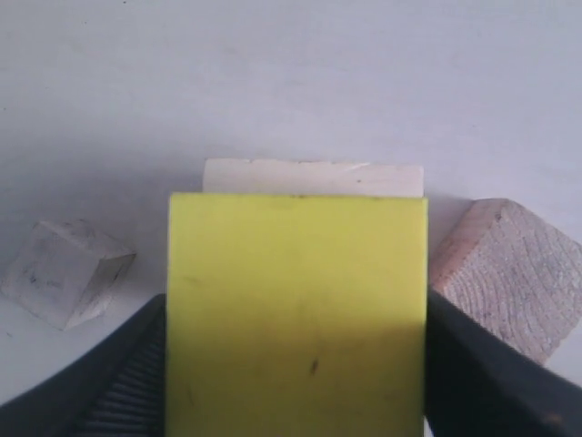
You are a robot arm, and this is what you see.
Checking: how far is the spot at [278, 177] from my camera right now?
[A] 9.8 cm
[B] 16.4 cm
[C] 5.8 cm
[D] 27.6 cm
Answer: B
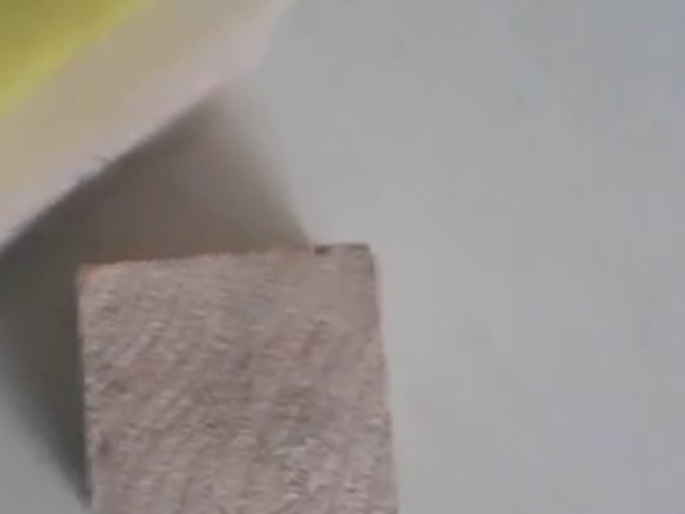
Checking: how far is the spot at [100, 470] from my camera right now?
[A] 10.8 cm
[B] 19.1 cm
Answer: B
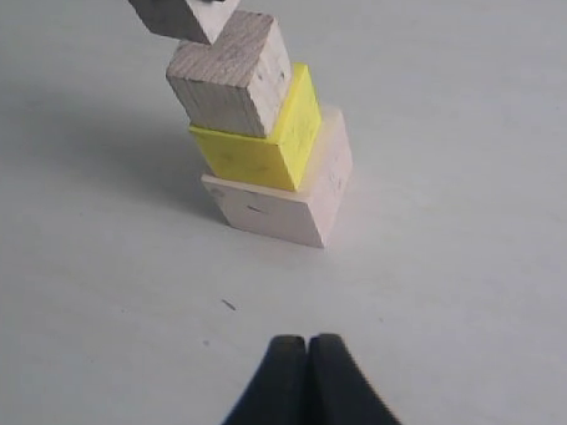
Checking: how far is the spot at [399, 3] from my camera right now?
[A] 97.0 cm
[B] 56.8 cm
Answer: B
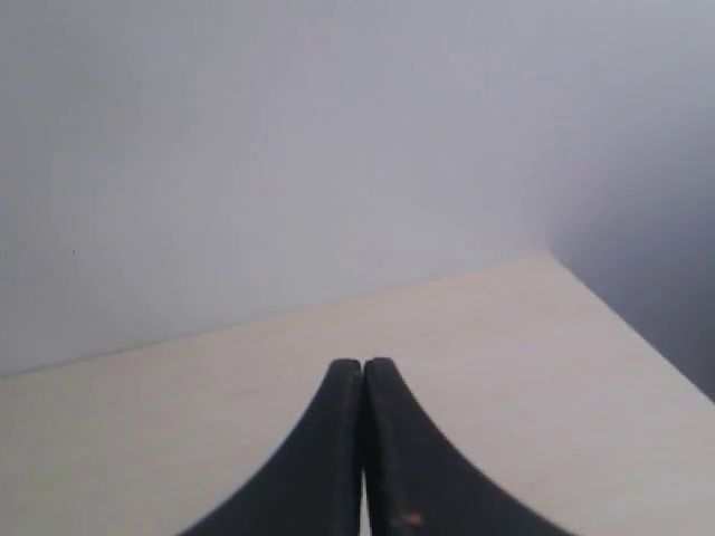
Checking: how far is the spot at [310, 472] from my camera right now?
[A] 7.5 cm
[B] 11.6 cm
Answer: A
